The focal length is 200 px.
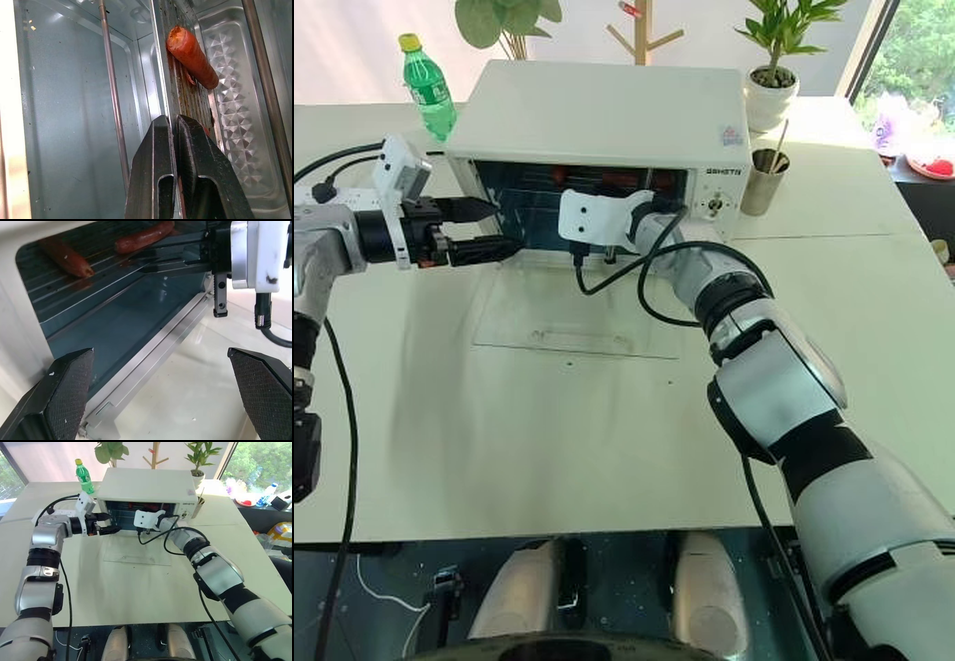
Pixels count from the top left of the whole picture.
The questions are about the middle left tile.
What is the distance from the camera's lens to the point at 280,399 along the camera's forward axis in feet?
0.21

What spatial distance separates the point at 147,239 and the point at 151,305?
94 millimetres

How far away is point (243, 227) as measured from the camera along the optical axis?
11.0cm

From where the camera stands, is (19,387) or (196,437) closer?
(19,387)

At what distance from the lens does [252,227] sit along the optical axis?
107mm

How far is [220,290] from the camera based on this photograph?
0.575 feet

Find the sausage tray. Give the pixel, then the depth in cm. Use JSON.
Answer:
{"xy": [103, 269], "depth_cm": 18.8}

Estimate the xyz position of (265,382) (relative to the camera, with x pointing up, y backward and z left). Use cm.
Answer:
(-1.9, -7.1, -4.3)

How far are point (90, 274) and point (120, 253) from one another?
50 mm

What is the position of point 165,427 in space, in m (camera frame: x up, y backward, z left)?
(-0.094, -0.190, -0.019)

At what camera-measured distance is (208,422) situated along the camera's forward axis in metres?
0.20

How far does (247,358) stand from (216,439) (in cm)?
14.1

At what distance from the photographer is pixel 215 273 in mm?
169

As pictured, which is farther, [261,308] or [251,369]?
[261,308]

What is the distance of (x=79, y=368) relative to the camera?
0.08 m

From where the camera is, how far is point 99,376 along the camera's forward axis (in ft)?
0.64

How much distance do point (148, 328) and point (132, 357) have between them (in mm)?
53

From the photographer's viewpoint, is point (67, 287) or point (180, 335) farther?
point (180, 335)
